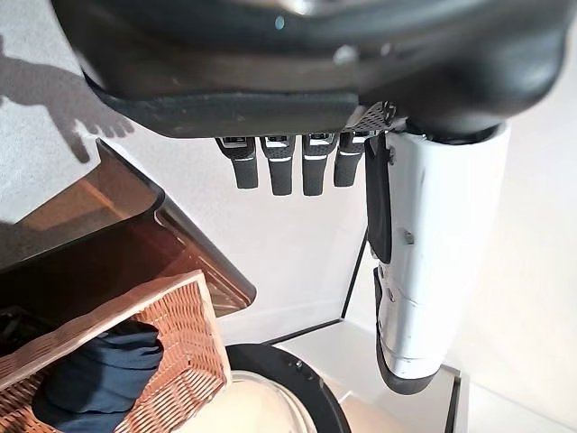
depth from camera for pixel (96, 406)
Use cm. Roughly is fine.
Roughly 28 cm from the viewpoint.
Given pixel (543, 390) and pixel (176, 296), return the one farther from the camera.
Pixel (543, 390) is farther.
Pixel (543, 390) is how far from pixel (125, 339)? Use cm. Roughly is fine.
It's about 146 cm.
